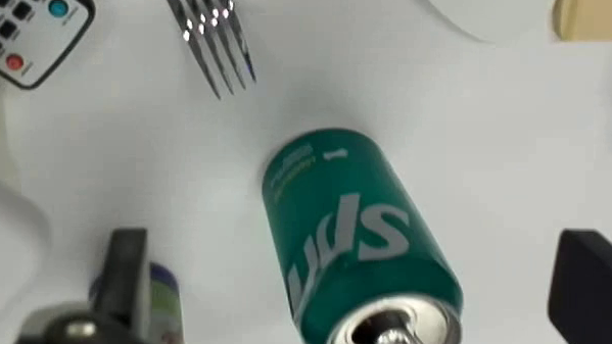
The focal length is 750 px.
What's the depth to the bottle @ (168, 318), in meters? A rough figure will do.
The camera sees the bottle @ (168, 318) at a depth of 0.37 m.

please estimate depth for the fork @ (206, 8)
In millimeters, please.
The distance from the camera to the fork @ (206, 8) is 319 mm.

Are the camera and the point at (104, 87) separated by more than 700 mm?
No

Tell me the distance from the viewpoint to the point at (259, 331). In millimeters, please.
Seen from the camera, the point at (259, 331) lies at a depth of 438 mm.

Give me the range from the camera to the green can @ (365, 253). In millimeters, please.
Looking through the camera, the green can @ (365, 253) is about 287 mm away.

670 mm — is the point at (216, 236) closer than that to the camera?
Yes

